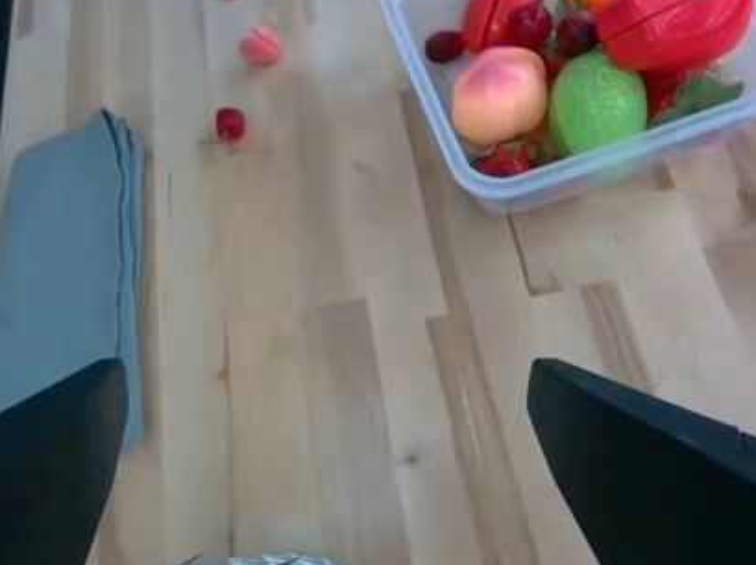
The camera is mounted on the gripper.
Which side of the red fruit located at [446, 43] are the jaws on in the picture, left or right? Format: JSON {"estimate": "left"}
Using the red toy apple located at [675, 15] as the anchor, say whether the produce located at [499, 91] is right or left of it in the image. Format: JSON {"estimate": "left"}
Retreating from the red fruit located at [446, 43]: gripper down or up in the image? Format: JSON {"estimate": "down"}
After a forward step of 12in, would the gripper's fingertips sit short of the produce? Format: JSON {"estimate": false}
